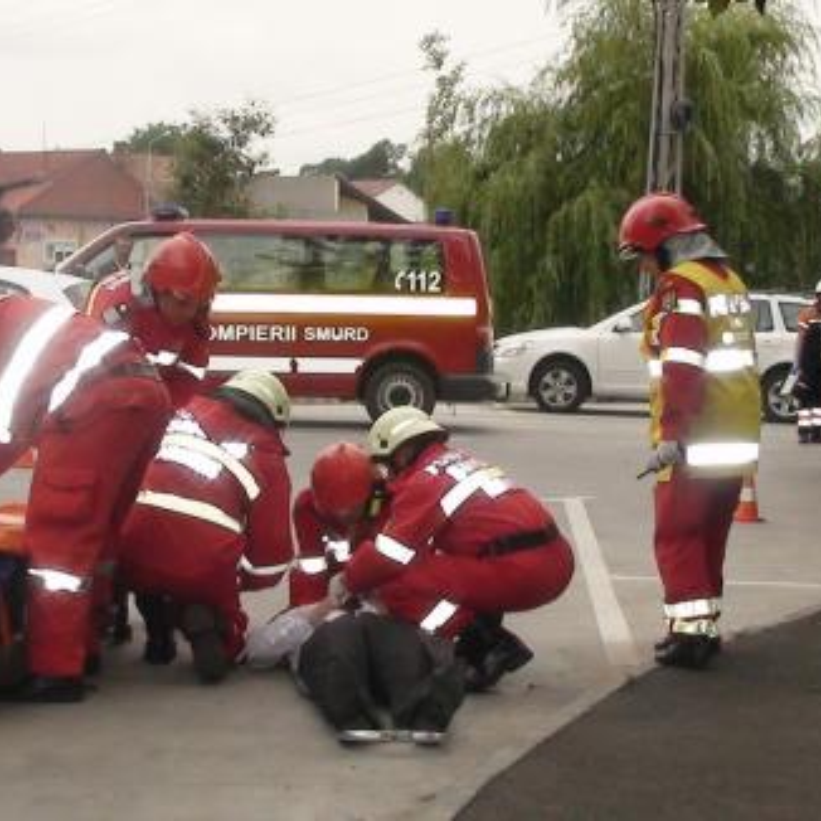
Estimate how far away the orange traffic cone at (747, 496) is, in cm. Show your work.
Edge pixels: (748, 476), (757, 523)
Actual span ≈ 32.0 cm
Span in pixels = √((757 - 748)² + (523 - 476)²) = 48 px
Focal length ≈ 2030 px
Distance from the camera = focal length × actual span / span in pixels = 2030 × 32.0 / 48 = 1353.3 cm
